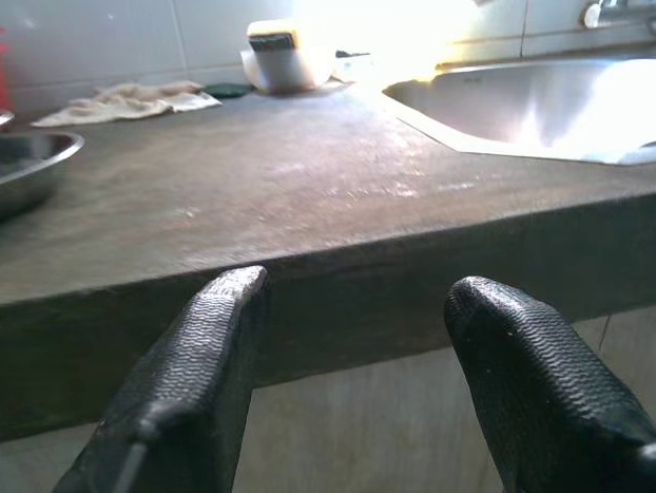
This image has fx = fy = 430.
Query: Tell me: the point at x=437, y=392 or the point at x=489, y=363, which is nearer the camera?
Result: The point at x=489, y=363.
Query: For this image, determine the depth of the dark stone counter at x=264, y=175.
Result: 29.4 cm.
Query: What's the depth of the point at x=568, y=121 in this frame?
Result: 72.9 cm.
